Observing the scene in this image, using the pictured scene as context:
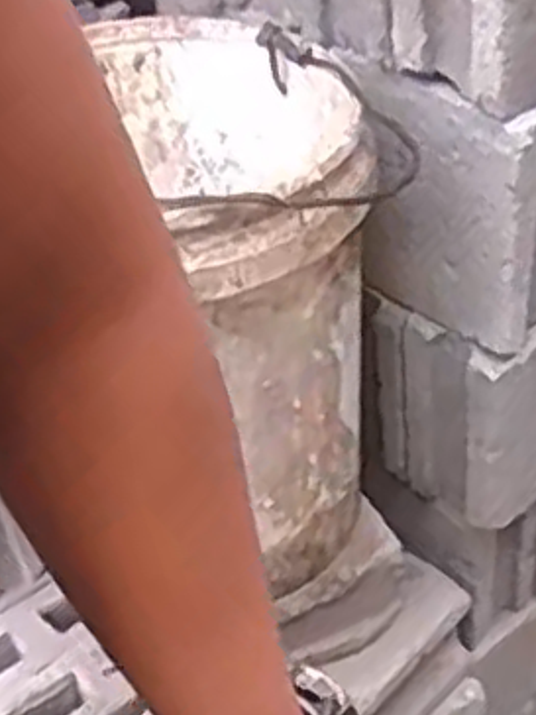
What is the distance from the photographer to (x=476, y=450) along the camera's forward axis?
35.77 inches

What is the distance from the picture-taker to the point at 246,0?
87.9 centimetres

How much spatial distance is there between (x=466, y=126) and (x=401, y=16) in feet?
0.27

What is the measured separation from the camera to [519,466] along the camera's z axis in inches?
37.20

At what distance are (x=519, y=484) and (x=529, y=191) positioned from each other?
0.968 ft

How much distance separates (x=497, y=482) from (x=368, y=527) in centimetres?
11.5

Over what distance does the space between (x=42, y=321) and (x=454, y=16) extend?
45.1 cm

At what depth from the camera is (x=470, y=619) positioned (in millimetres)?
1064

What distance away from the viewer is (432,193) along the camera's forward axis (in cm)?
82.2

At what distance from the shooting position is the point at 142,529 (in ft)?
1.31

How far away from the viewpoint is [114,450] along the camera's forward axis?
0.39 m

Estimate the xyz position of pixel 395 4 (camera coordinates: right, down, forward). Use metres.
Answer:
(0.084, -0.227, 0.750)

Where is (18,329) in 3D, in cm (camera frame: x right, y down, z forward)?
(-7.9, -0.9, 37.8)

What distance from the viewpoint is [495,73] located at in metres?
0.71

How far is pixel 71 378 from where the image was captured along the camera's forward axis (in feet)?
1.25

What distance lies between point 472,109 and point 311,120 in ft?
0.49

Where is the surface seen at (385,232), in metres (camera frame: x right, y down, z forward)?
(0.092, -0.095, 0.882)
